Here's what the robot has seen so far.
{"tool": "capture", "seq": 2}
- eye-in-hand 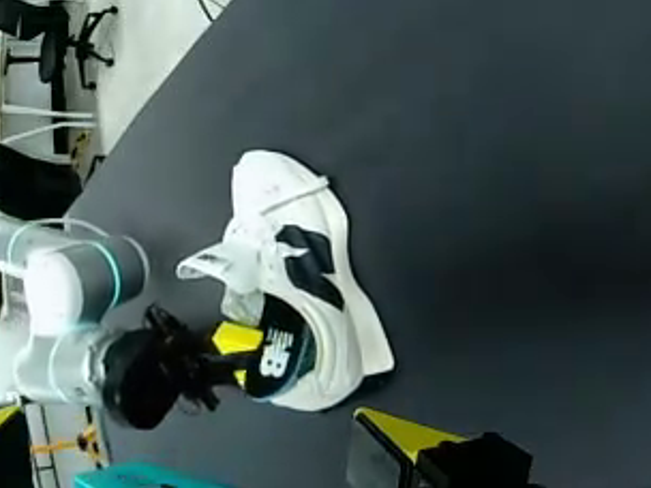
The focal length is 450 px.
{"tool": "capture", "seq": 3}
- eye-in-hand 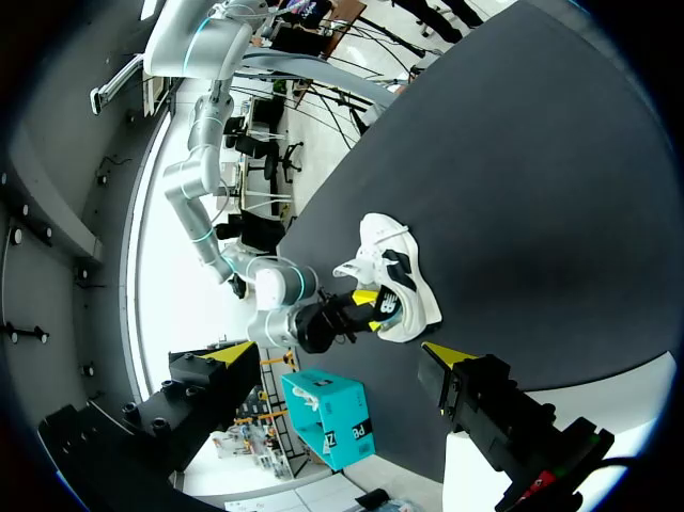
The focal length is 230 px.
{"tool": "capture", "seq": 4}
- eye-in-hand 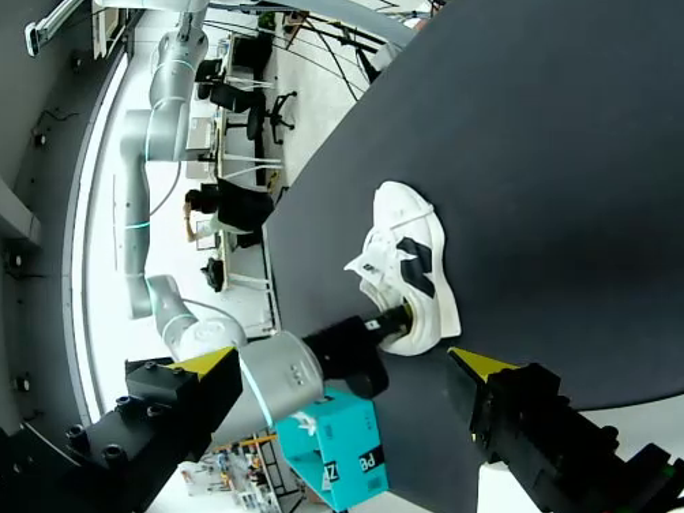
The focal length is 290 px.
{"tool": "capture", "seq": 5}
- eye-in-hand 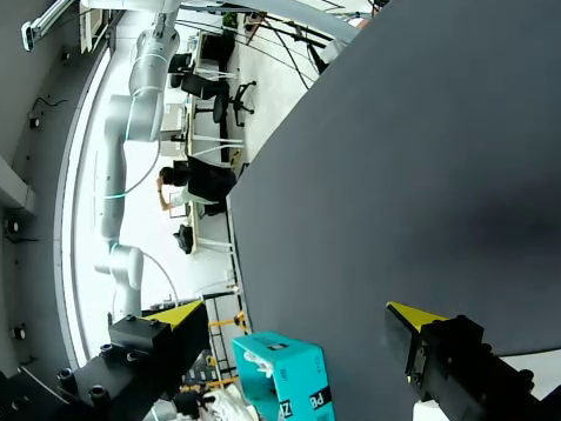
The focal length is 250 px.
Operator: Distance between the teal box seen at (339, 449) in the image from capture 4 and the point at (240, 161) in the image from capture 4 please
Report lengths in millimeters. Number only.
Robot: 3750
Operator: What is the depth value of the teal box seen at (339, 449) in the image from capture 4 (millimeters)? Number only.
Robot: 552
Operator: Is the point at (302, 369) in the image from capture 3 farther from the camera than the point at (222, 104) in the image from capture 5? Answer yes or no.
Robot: no
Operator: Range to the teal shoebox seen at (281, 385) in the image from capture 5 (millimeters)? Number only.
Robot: 522
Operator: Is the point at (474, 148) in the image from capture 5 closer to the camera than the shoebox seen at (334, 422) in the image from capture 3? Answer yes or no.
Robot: yes
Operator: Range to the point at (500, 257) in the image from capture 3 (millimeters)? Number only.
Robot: 292
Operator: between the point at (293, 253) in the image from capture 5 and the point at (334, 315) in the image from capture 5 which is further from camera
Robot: point at (293, 253) in the image from capture 5
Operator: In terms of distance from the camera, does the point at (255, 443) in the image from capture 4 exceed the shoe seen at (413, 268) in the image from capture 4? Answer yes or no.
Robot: yes
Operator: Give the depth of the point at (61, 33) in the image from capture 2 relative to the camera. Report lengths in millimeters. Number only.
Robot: 2467
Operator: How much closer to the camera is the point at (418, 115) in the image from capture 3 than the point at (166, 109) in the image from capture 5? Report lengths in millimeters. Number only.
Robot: 3238
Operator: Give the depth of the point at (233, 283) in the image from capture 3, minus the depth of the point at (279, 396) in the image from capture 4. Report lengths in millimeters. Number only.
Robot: 2560
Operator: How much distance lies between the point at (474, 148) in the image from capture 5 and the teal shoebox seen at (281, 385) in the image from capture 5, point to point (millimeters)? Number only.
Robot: 655
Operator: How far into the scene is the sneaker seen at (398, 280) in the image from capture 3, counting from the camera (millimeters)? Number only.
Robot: 404
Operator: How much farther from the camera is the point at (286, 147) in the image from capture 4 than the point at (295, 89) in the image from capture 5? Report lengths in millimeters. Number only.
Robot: 993
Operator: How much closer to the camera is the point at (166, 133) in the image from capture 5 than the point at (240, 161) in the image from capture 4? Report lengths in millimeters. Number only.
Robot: 516
